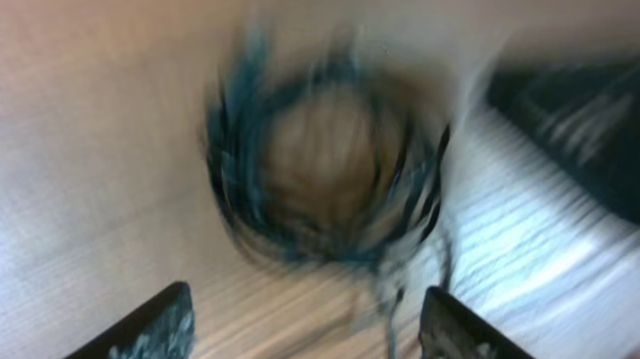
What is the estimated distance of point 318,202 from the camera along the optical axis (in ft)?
0.681

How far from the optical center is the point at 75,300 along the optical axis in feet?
0.582

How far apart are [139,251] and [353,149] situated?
0.387 ft

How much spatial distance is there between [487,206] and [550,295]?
0.257ft

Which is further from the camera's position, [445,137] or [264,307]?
[445,137]

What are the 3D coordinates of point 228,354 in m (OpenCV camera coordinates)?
(-0.046, 0.089, 0.199)

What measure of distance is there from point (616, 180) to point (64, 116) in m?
0.237

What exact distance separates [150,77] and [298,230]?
4.10 inches

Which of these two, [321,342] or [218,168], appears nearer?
[218,168]

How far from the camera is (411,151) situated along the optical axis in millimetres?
221

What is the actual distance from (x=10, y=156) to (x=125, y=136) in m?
0.048

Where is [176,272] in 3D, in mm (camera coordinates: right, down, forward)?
(-70, 45, 189)

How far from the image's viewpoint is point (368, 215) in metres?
0.216

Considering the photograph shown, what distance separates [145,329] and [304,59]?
6.29 inches

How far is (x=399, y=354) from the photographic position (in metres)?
0.228

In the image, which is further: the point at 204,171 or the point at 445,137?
the point at 445,137

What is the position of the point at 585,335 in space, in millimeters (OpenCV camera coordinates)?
(178, 105, 268)

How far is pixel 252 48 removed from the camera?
0.192 metres

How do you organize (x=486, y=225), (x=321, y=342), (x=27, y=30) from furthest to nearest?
(x=486, y=225) → (x=321, y=342) → (x=27, y=30)

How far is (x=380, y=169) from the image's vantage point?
216 mm

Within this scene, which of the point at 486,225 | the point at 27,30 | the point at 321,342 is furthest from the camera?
the point at 486,225

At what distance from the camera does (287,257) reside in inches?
8.05

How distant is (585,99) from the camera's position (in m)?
0.165
